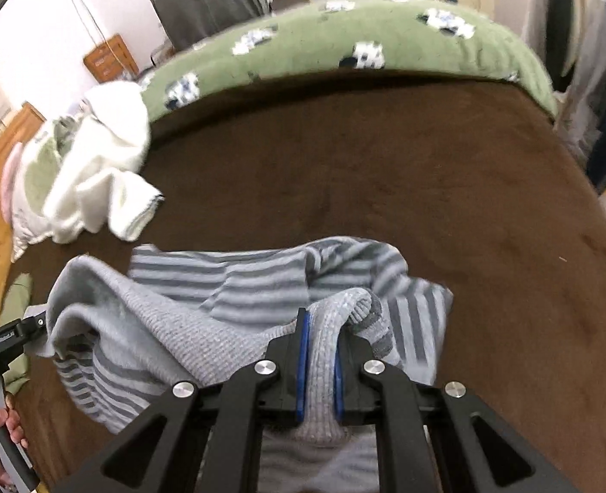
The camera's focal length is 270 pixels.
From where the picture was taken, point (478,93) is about 37cm away.
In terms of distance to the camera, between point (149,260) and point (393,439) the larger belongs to point (149,260).
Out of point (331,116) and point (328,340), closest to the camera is point (328,340).
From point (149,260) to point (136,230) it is 15cm.
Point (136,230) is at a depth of 42cm.
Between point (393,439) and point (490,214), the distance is 32cm.
